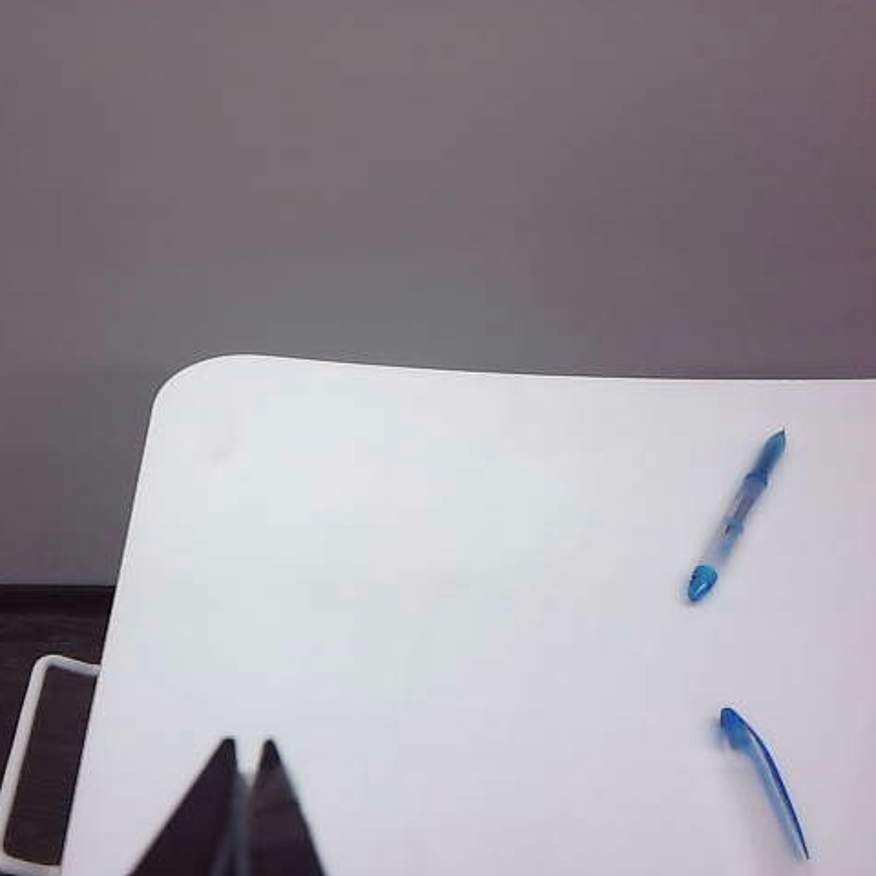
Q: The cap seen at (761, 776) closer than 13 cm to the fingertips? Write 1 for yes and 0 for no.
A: 0
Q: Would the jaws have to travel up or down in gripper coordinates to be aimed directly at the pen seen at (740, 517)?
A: down
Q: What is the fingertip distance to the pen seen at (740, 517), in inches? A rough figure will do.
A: 14
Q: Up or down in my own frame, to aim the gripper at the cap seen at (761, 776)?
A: down
